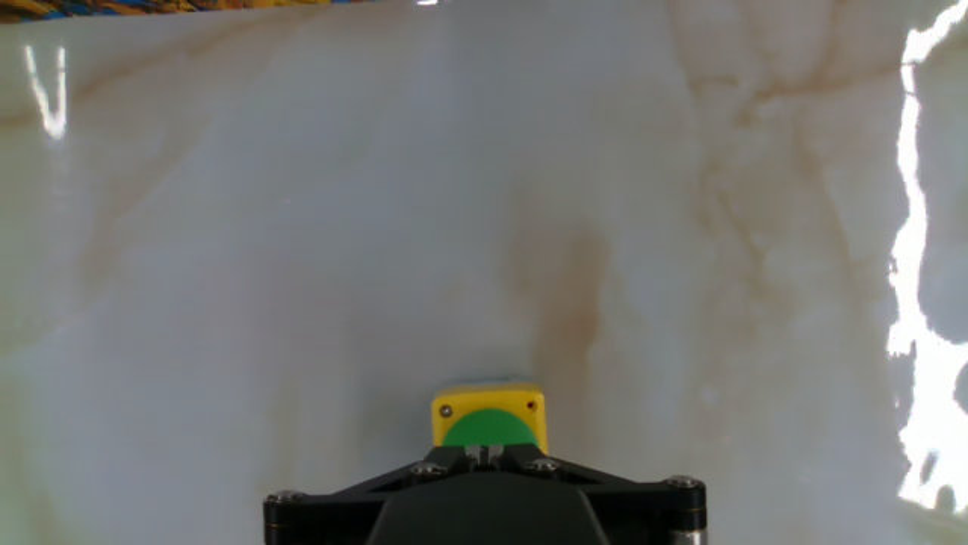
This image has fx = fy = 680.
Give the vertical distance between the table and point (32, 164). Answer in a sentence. It's 0.0 cm up.
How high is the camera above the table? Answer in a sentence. It's 47.5 cm up.
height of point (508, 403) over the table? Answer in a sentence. Its height is 6.3 cm.
